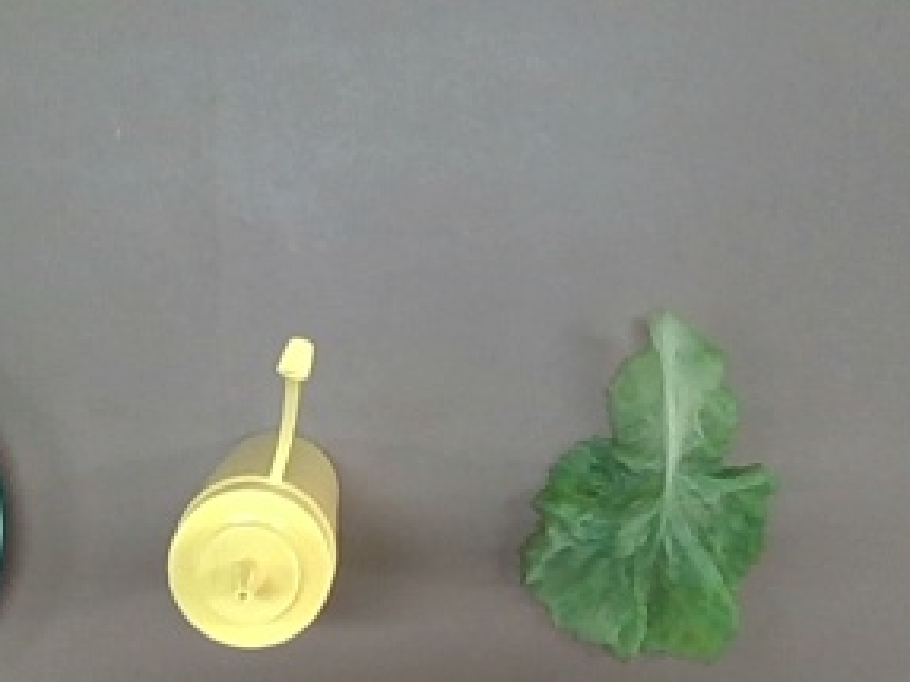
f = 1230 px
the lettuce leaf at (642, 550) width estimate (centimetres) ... 11
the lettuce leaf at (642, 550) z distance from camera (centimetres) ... 60
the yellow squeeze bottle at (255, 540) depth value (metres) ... 0.45
